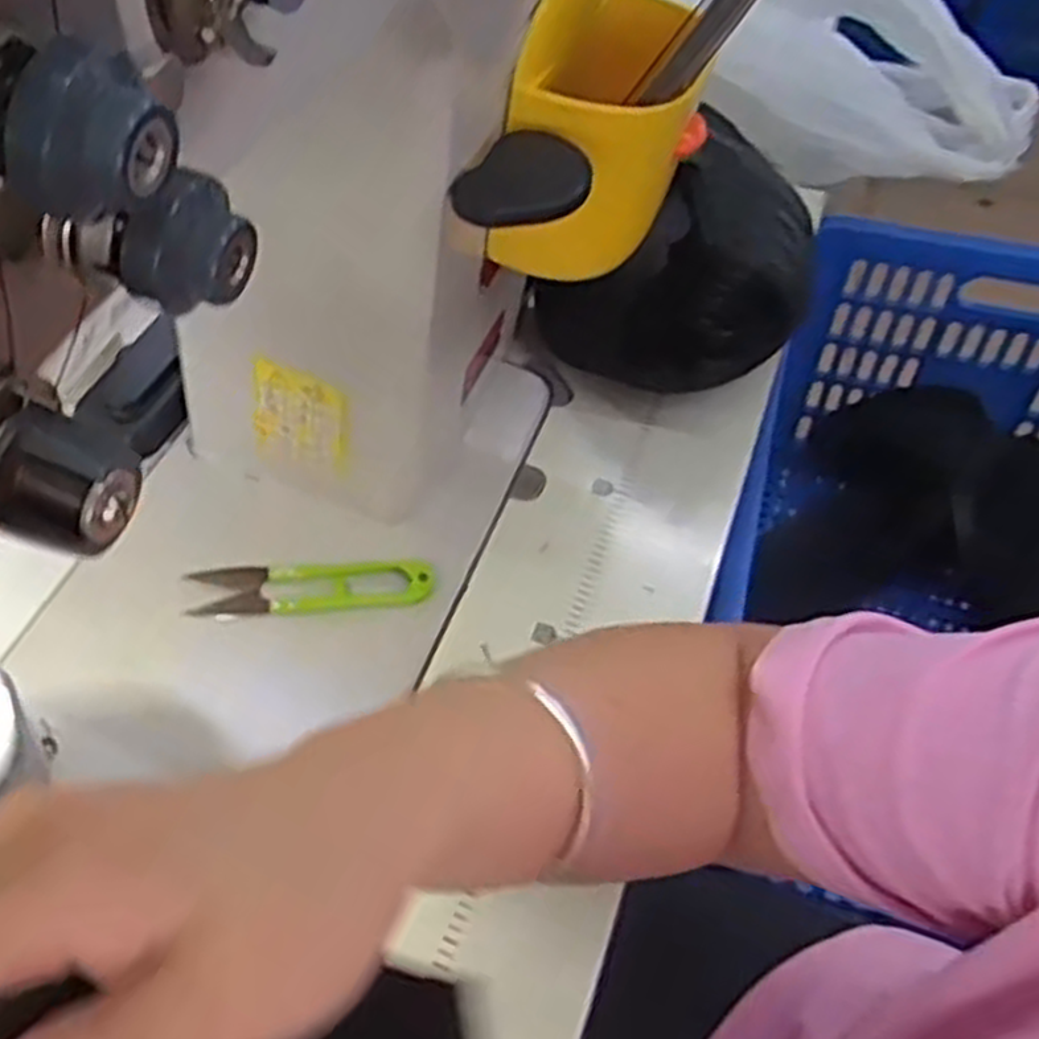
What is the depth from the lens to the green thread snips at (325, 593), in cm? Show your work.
Opposite edges: (185, 580), (433, 569)
Physical size parallel to the image plane ≈ 12.4 cm
Size in pixels = √((433 - 185)² + (580 - 569)²) = 248 px
Focal length ≈ 1040 px
Depth = focal length · physical size / size in pixels = 1040 · 12.4 / 248 = 52.0 cm
